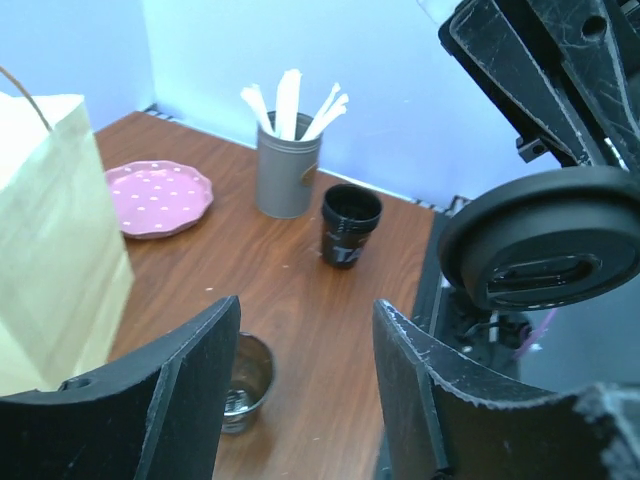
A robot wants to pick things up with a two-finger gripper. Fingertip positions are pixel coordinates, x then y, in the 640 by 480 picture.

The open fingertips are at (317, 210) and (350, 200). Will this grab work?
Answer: No

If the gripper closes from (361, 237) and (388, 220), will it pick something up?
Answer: No

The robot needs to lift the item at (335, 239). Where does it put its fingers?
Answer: [[315, 222], [373, 241]]

